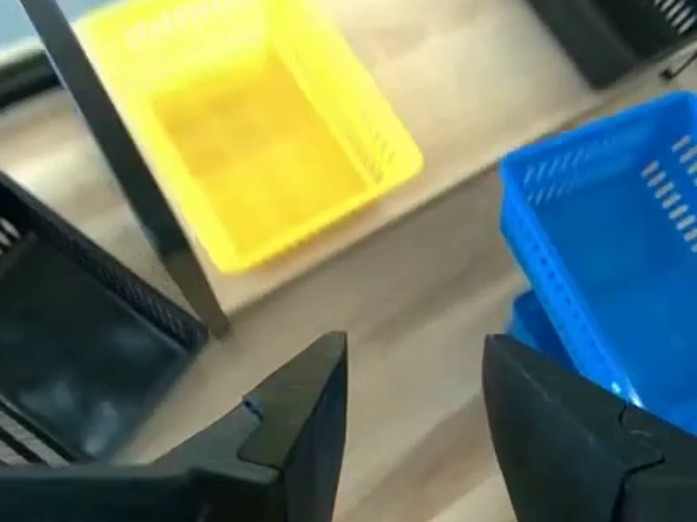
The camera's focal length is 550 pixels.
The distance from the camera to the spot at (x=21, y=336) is 335 mm.
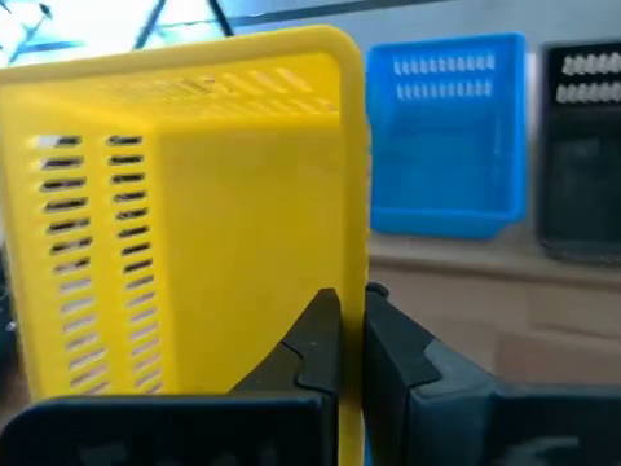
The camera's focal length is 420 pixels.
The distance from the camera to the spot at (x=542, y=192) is 337 mm.
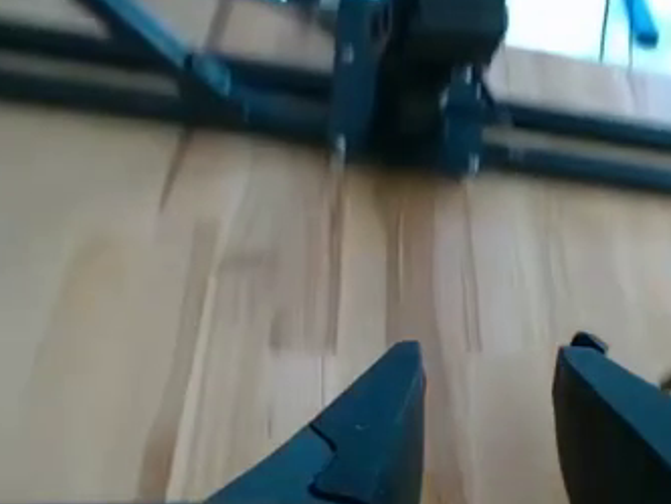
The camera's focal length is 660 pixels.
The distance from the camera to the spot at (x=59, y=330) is 430 mm.
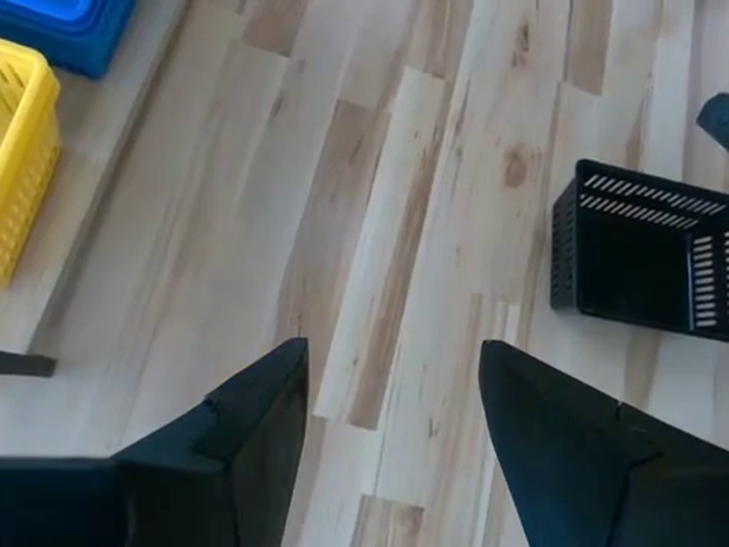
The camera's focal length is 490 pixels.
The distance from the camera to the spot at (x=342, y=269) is 352 mm.
